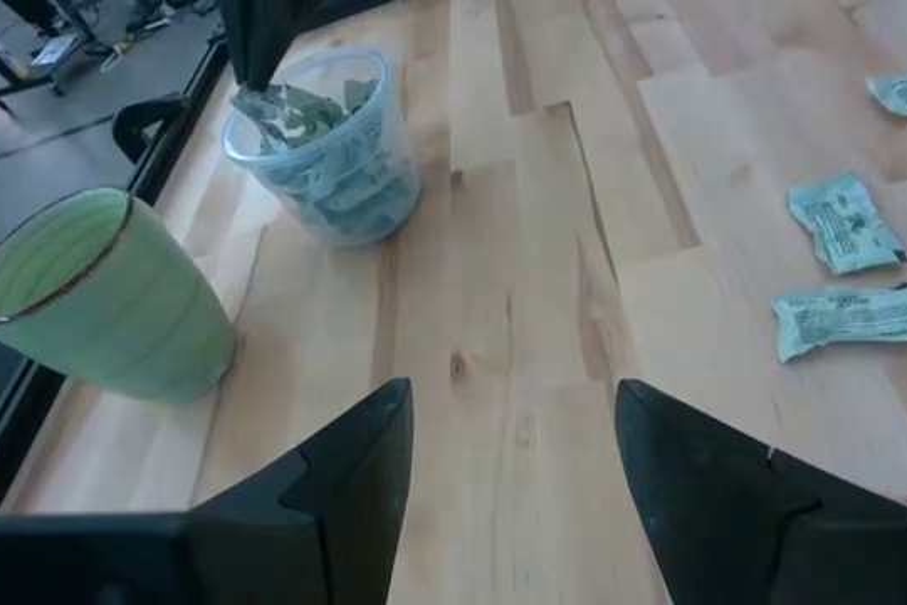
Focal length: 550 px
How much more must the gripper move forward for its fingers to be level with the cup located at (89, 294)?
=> It's 12 centimeters.
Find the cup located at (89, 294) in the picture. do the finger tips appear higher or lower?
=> In the picture, the finger tips appear lower than the cup located at (89, 294).
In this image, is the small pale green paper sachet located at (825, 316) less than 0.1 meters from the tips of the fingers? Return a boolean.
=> False
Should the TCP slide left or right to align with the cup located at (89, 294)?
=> Left, that's it.
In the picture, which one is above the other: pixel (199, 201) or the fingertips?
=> In the picture, pixel (199, 201) is above the fingertips.
